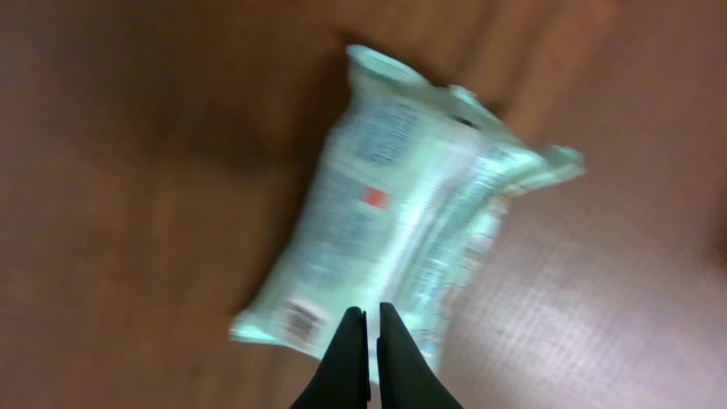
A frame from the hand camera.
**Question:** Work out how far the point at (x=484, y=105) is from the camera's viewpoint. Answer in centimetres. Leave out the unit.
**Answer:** 14.8

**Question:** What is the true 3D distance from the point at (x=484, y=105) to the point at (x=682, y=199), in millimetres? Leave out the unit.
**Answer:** 99

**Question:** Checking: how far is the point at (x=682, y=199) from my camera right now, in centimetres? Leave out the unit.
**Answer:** 15.9

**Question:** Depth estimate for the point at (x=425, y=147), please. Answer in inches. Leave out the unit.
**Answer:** 4.6

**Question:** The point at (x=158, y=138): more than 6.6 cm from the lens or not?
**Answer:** Yes.

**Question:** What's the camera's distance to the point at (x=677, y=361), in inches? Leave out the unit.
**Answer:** 6.9

